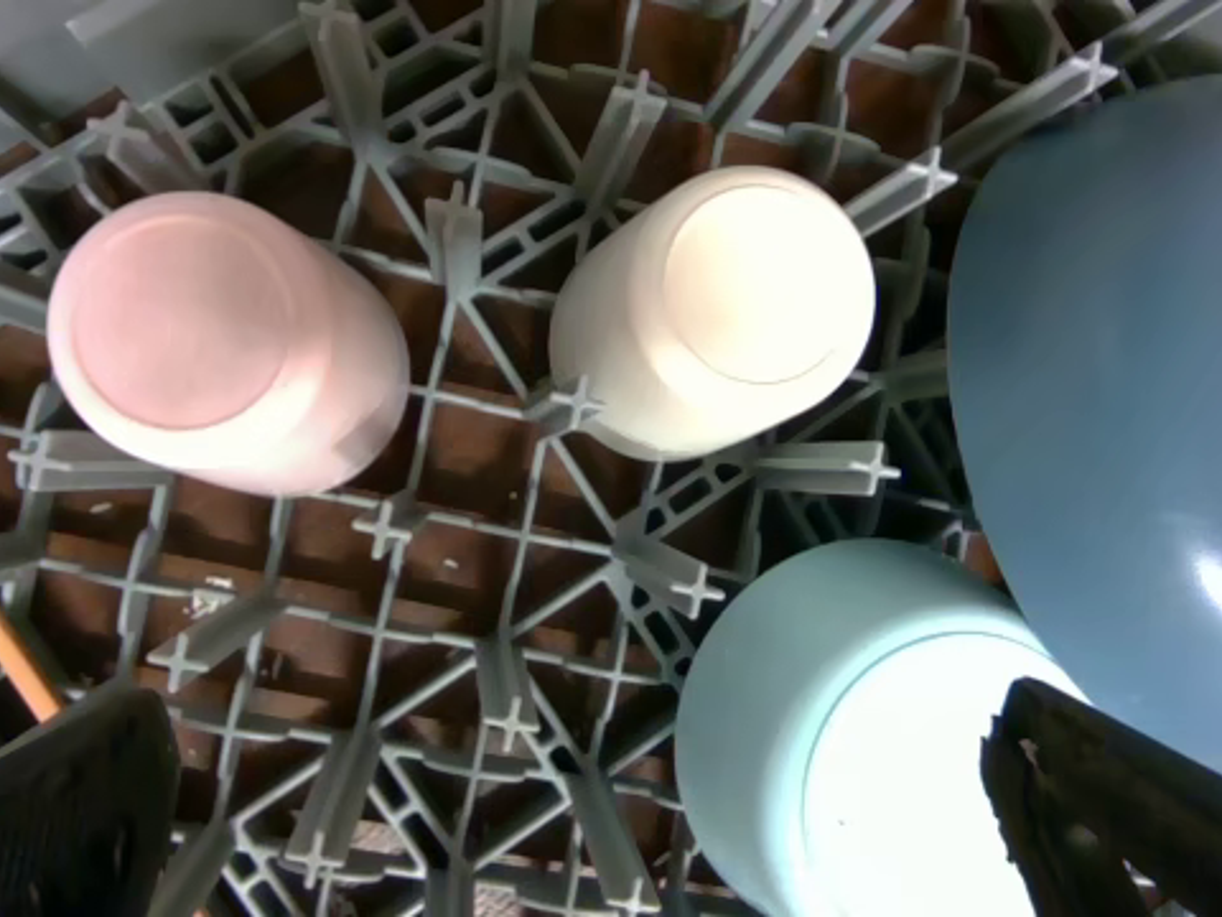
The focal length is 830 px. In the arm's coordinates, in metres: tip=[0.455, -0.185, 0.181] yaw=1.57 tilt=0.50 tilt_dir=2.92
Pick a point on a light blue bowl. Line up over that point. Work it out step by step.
Light blue bowl: pixel (1172, 281)
Going straight down, the gripper lands at: (506, 597)
Error right in the picture ≈ 0.146 m
Error up in the picture ≈ 0.081 m
Picture right, in the arm's axes = (cos(yaw), sin(yaw)) = (cos(1.57), sin(1.57)) = (0.001, 1.000)
Picture up, in the arm's axes = (-sin(yaw), cos(yaw)) = (-1.000, 0.001)
Move = error right * picture right + error up * picture up = 0.146 * (0.001, 1.000) + 0.081 * (-1.000, 0.001) = (-0.081, 0.146) m
Goal = tip + move = (0.455, -0.185) + (-0.081, 0.146) = (0.374, -0.039) m
Distance to move = sqrt((-0.081)^2 + 0.146^2) = 0.167 m
Lined up before the move (within 0.02 m)? 0.167 >= 0.02, so no
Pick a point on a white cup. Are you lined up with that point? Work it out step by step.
White cup: pixel (714, 314)
Going straight down, the gripper lands at: (506, 597)
Error right in the picture ≈ 0.039 m
Error up in the picture ≈ 0.070 m
Picture right, in the arm's axes = (cos(yaw), sin(yaw)) = (cos(1.57), sin(1.57)) = (0.001, 1.000)
Picture up, in the arm's axes = (-sin(yaw), cos(yaw)) = (-1.000, 0.001)
Move = error right * picture right + error up * picture up = 0.039 * (0.001, 1.000) + 0.070 * (-1.000, 0.001) = (-0.070, 0.039) m
Goal = tip + move = (0.455, -0.185) + (-0.070, 0.039) = (0.385, -0.146) m
Distance to move = sqrt((-0.070)^2 + 0.039^2) = 0.080 m
Lined up (within 0.02 m)? 0.080 >= 0.02, so no
